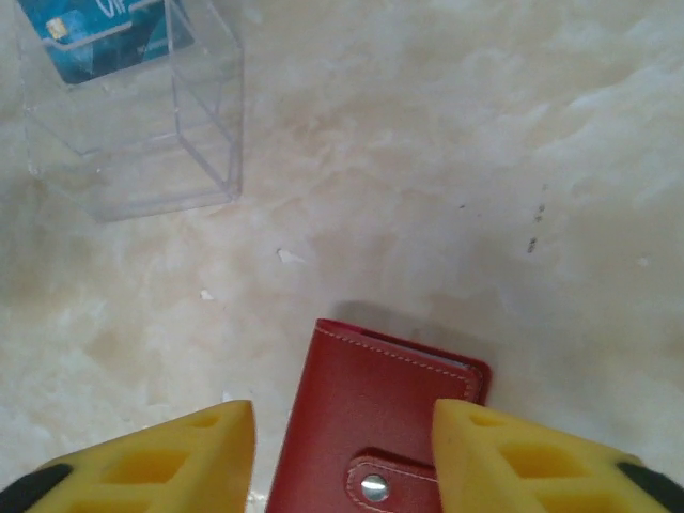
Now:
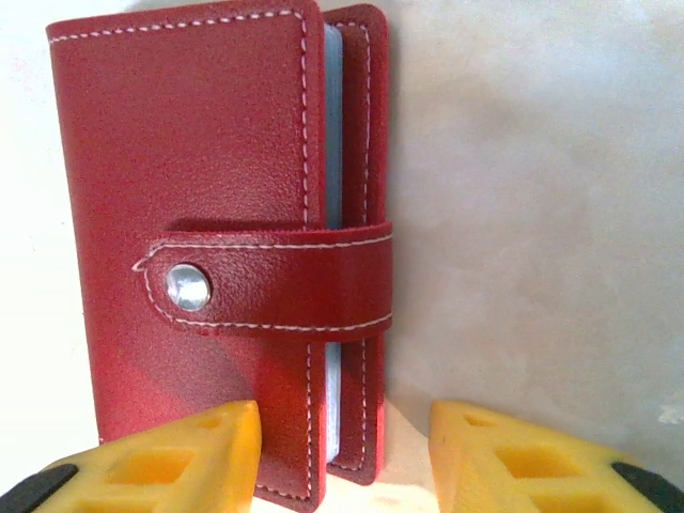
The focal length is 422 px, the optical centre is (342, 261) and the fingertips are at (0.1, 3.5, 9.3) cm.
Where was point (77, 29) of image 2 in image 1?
[334, 330]
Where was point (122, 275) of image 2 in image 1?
[332, 470]
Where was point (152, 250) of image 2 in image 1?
[361, 461]
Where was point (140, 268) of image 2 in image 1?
[348, 470]
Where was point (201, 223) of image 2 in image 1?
[388, 453]
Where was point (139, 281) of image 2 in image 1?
[343, 476]
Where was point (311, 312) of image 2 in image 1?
out of view
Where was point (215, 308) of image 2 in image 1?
[386, 503]
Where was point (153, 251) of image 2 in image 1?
[359, 464]
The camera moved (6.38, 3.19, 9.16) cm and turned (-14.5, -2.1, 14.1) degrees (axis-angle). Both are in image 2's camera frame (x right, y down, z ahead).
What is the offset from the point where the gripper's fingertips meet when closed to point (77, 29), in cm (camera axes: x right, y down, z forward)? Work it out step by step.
In image 1: (334, 330)
Lens distortion: small
With the camera's turn undone = (334, 330) rotated by (14.5, 2.1, -14.1) degrees = (353, 222)
Shift in x = 353 - 77 = 276 px
Pixels from centre = 353 - 342 = 11 px
Depth = (focal length * move right - pixels from centre * move ahead) / shift = (422 * 6.38 - 11 * 9.16) / 276 = (2692.36 - 100.76) / 276 = 2591.6 / 276 = 9.4 cm
Right of the camera = (x - centre x) * depth / focal length = (77 - 342) * 9.4 / 422 = -5.9 cm
Down from the camera = (y - centre y) * depth / focal length = (29 - 261) * 9.4 / 422 = -5.2 cm
From the fingertips = (right, down, depth) - fingertips = (-5.9, -5.2, 9.4) - (0.1, 3.5, 9.3) = (-6.0, -8.7, 0.1) cm
Would the fingertips close on that exact spot? no
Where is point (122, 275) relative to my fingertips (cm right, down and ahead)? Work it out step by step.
In image 1: (332, 470)
Lens distortion: small
With the camera's turn undone = (332, 470) rotated by (14.5, 2.1, -14.1) degrees = (382, 345)
Shift in x = 382 - 122 = 260 px
Pixels from centre = 382 - 342 = 40 px
Depth = (focal length * move right - pixels from centre * move ahead) / shift = (422 * 6.38 - 40 * 9.16) / 260 = (2692.36 - 366.4) / 260 = 2325.96 / 260 = 8.9 cm
Right of the camera = (x - centre x) * depth / focal length = (122 - 342) * 8.9 / 422 = -4.6 cm
Down from the camera = (y - centre y) * depth / focal length = (275 - 261) * 8.9 / 422 = 0.3 cm
From the fingertips = (right, down, depth) - fingertips = (-4.6, 0.3, 8.9) - (0.1, 3.5, 9.3) = (-4.7, -3.2, -0.4) cm
Would the fingertips close on that exact spot? no
